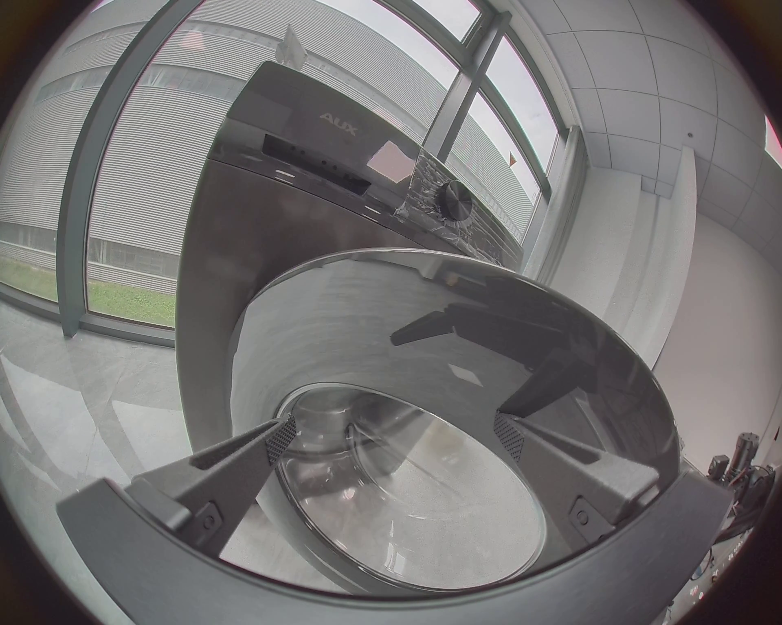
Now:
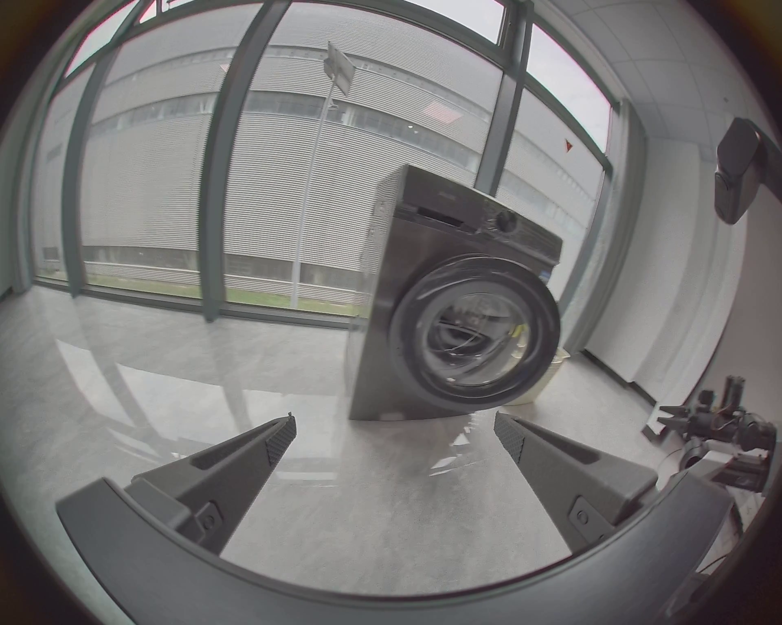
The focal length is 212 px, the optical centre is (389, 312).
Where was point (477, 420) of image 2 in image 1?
[400, 480]
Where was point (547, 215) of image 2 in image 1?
hidden
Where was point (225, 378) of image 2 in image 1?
out of view
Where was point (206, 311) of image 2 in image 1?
[63, 321]
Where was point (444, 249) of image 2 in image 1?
[323, 238]
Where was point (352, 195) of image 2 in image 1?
hidden
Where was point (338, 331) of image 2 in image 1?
hidden
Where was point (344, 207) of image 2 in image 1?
hidden
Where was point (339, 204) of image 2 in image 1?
hidden
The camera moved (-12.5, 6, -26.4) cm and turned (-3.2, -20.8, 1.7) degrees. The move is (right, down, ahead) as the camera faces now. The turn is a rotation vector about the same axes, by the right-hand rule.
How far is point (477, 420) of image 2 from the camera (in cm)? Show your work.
In image 1: (400, 480)
Lens distortion: too large to triangulate
Estimated depth ≈ 86.9 cm
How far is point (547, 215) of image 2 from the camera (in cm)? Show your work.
In image 1: hidden, so can't triangulate
Estimated depth ≈ 128.7 cm
